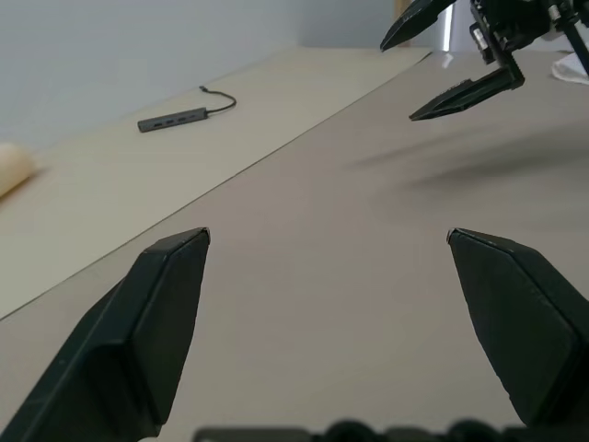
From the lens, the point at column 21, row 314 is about 0.280 m away.
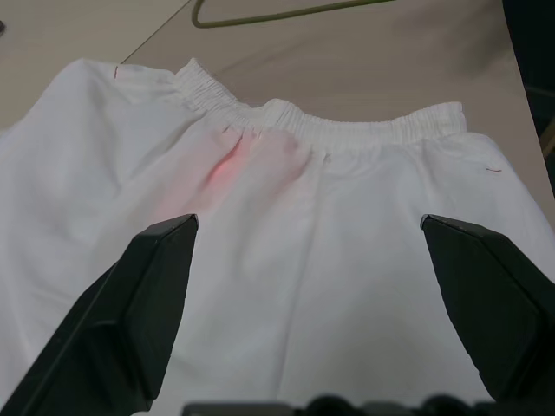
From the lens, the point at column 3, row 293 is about 0.169 m away.
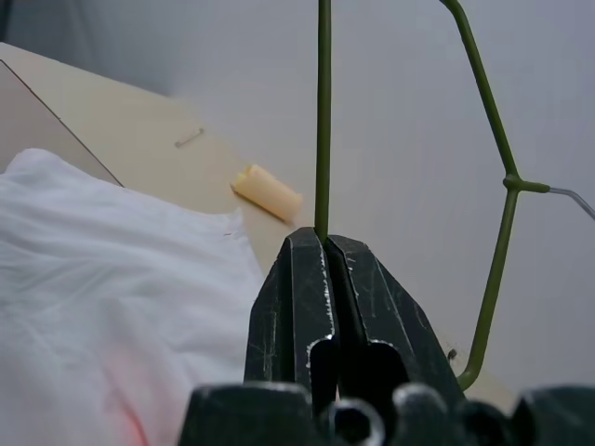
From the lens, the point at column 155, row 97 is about 0.788 m away.
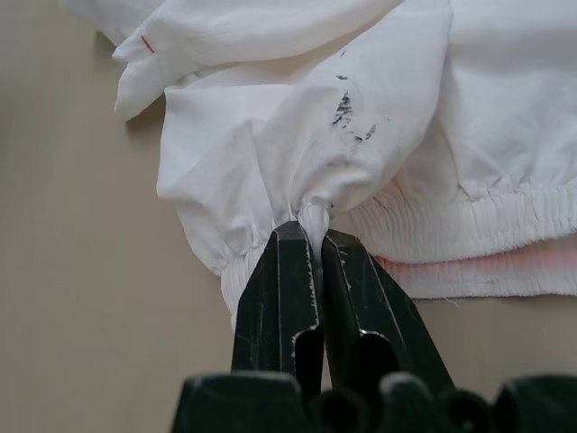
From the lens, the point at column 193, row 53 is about 0.179 m away.
